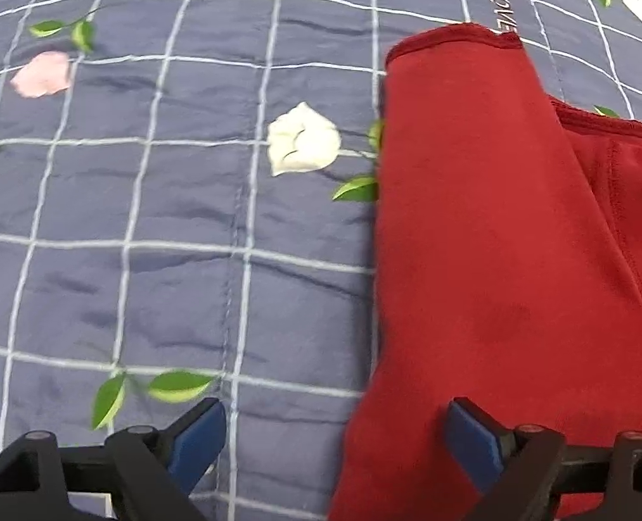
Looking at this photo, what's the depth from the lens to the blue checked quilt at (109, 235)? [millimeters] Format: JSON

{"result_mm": 242}

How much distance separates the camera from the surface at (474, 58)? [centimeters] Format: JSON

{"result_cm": 23.2}

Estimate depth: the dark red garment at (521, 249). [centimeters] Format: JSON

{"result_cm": 19.9}

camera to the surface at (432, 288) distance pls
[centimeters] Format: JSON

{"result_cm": 19.7}

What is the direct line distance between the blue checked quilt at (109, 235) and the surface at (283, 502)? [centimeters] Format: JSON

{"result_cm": 16.9}

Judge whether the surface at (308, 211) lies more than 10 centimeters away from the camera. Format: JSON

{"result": true}

